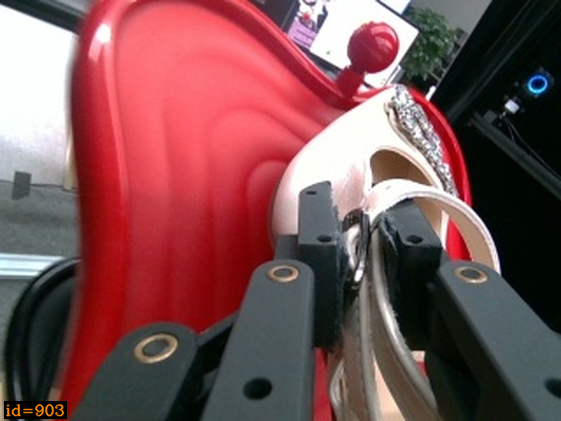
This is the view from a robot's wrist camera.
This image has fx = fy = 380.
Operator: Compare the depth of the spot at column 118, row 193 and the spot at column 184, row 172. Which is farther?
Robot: Measured from the camera, the farther of the spot at column 118, row 193 and the spot at column 184, row 172 is the spot at column 184, row 172.
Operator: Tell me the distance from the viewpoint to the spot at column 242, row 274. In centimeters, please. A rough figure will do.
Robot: The estimated depth of the spot at column 242, row 274 from the camera is 17 cm.
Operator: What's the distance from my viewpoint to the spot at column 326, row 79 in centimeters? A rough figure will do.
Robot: From the viewpoint of this photo, the spot at column 326, row 79 is 23 cm away.
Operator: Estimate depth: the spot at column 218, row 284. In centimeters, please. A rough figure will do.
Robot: The scene depth at the spot at column 218, row 284 is 16 cm.
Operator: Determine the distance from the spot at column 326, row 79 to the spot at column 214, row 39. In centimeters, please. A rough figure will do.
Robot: The segment joining the spot at column 326, row 79 and the spot at column 214, row 39 has a length of 7 cm.
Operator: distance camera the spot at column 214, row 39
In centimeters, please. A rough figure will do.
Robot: Seen from the camera, the spot at column 214, row 39 lies at a depth of 19 cm.
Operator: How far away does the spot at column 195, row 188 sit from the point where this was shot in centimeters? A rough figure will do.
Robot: The distance from the camera to the spot at column 195, row 188 is 17 cm.
